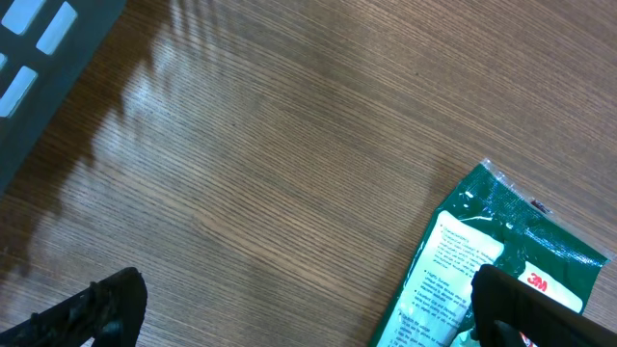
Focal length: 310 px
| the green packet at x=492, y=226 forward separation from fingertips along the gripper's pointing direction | 115 mm |
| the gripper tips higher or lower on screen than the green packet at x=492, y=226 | Lower |
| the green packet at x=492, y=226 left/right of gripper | Right |
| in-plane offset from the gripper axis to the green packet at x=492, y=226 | 133 mm to the right, then 61 mm down |
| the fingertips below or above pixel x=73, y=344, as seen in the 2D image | Above |
